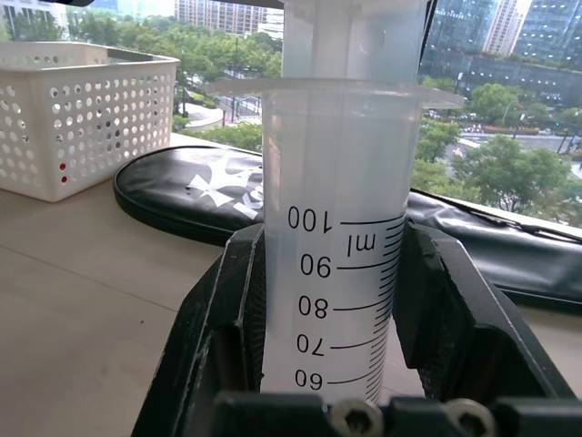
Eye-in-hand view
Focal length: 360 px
Q: Pick the nearer of point (469, 306) and point (526, 299).
A: Point (469, 306) sits closer.
Q: How far is point (314, 384) from me, looking through this camera in metres?
A: It's about 0.091 m away.
Q: Tell me the distance from the camera to point (435, 381). (Unit: metres)
A: Around 0.069 m.
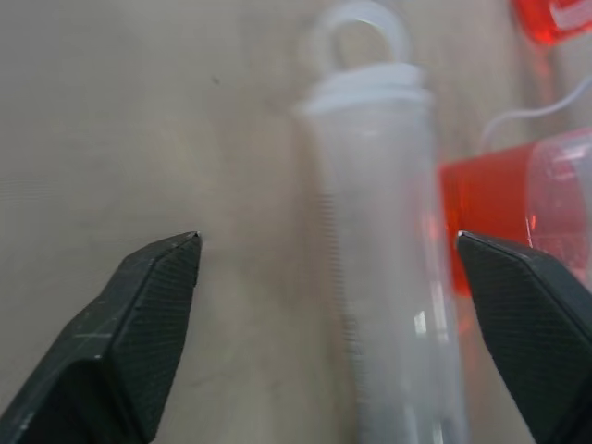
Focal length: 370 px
Q: Pick the nearer of point (92, 152) and point (259, 103).
A: Point (92, 152) sits closer.
Q: How far is point (241, 148) from me, looking through this camera in metres?
A: It's about 0.108 m away.
Q: Tell me the distance from the camera to point (339, 265). (Unit: metres)
A: Around 0.115 m.
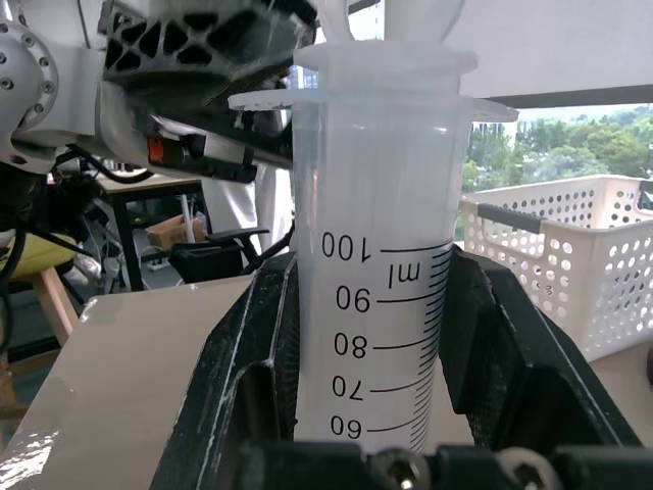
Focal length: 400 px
Q: Pick the nearer of point (581, 382) and point (302, 340).
A: Point (581, 382) sits closer.
Q: How far is point (351, 301) from me, looking through this camera in metres?
A: It's about 0.079 m away.
Q: Tell me the distance from the camera to point (415, 289). (Unit: metres)
A: Around 0.079 m.
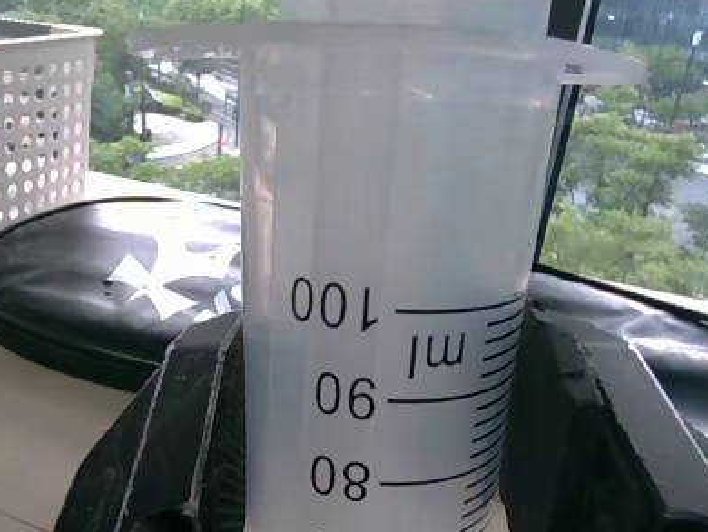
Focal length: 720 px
Q: Pick the nearer of point (198, 503) and point (387, 413).
A: Point (198, 503) sits closer.
Q: How far is point (478, 436) from me, looking through this camera in metres?
A: It's about 0.085 m away.
Q: Tell me the distance from the camera to point (258, 184). (Unit: metres)
A: Around 0.080 m.
